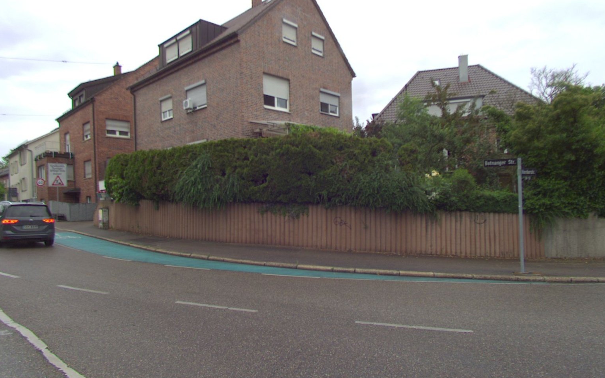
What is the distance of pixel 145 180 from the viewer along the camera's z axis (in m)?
17.0

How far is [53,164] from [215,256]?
25.7m

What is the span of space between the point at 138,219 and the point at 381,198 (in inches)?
464

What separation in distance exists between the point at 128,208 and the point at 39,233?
6342 mm

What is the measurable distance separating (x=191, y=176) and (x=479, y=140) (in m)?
15.6

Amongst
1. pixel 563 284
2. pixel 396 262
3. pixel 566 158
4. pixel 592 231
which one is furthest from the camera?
pixel 592 231

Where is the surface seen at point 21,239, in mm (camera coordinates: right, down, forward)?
(-9318, 1646, 12664)

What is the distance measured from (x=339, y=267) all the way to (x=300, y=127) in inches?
312

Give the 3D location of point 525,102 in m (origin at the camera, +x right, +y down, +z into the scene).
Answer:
(7.29, -2.76, 13.22)

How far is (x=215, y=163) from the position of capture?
14.9m

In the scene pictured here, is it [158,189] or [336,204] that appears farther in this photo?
[158,189]

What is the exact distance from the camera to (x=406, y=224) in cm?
1397

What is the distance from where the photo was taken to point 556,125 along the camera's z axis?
45.7 ft

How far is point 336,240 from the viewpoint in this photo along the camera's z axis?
46.5 ft

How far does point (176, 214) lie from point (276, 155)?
568 centimetres

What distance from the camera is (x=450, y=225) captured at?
1398cm

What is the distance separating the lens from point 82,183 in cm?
3049

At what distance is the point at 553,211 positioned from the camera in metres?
14.0

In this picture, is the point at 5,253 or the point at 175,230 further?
the point at 175,230

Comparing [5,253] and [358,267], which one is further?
[5,253]

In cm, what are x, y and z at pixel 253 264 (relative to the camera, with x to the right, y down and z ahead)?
(-142, 212, 1117)

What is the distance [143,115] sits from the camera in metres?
23.7

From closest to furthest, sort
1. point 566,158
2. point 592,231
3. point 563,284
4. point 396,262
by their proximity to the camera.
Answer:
point 563,284, point 396,262, point 566,158, point 592,231
